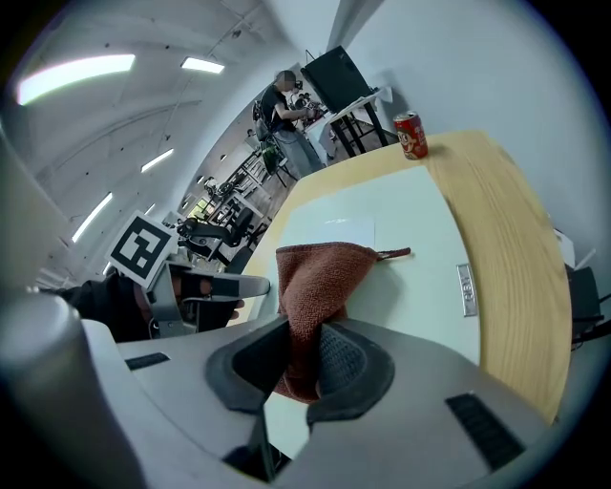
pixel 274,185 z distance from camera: 141.0 inches.
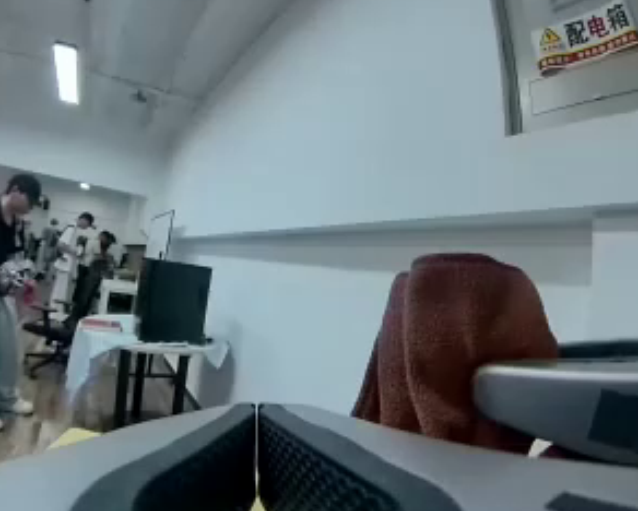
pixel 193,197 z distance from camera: 118.2 inches.
